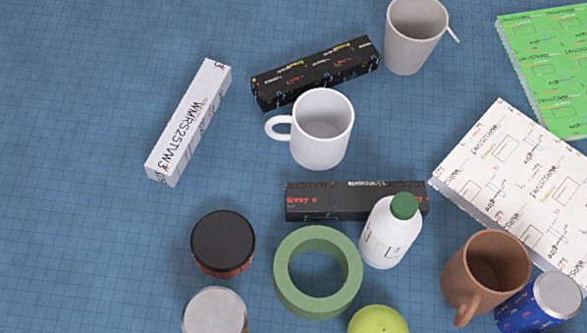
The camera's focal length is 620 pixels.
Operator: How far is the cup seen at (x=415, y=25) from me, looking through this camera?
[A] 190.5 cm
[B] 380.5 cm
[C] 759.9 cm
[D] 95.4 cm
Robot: [D] 95.4 cm
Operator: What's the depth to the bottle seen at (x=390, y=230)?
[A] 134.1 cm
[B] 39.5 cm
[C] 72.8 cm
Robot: [C] 72.8 cm
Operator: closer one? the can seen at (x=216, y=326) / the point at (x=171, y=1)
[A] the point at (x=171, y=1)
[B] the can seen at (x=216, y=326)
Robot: [B] the can seen at (x=216, y=326)
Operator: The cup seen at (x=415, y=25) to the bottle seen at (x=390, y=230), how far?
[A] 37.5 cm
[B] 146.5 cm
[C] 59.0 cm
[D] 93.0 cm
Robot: [A] 37.5 cm
